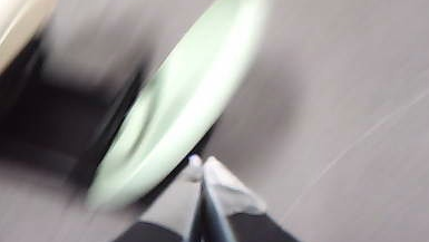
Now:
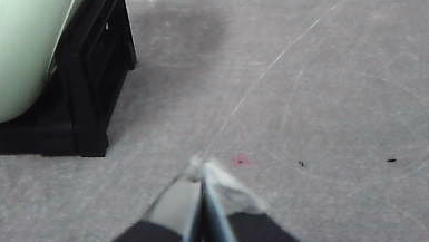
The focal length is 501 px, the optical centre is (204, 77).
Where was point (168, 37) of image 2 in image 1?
[250, 100]
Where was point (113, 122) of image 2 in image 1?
hidden
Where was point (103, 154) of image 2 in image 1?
hidden
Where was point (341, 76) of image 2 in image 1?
[389, 194]
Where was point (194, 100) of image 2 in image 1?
[263, 184]
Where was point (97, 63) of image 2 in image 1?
hidden
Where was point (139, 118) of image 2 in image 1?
hidden
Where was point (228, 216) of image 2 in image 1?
on the gripper
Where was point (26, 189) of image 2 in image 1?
out of view
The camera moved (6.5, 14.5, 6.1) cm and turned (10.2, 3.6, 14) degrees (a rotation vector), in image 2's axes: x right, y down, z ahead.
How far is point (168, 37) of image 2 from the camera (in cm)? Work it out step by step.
Match in image 1: (250, 100)
Lens distortion: small
With the camera's turn undone = (250, 100) rotated by (-10.2, -3.6, -14) degrees = (235, 182)
Parallax in y = 182 - 37 = 145 px
Pixels from centre = 182 - 77 = 105 px
Depth = (focal length * move down - pixels from centre * move ahead) / parallax = (501 * 14.5 - 105 * 6.1) / 145 = (7264.5 - 640.5) / 145 = 6624 / 145 = 45.7 cm
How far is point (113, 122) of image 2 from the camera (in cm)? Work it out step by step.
Match in image 1: hidden, so can't triangulate
Depth by eye ≈ 35.9 cm
